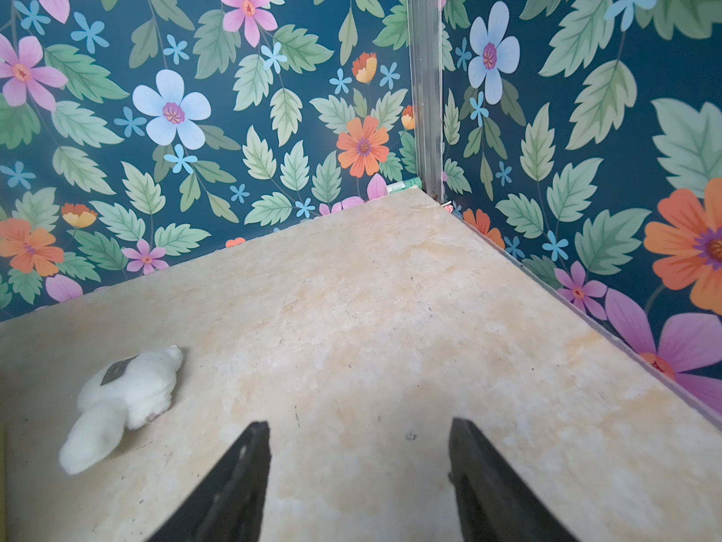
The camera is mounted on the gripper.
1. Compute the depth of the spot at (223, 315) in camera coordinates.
Roughly 13.6 in.
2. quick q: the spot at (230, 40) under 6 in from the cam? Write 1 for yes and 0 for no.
0
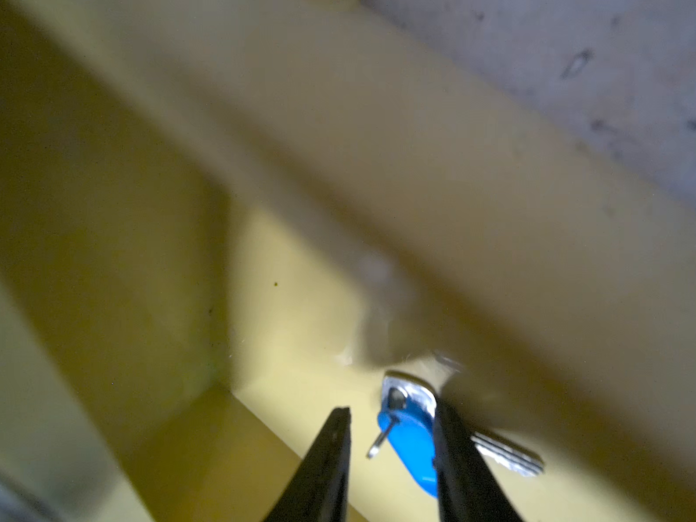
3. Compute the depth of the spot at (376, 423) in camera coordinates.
Roughly 4.6 in.
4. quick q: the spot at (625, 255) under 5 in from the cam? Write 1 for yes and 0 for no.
1
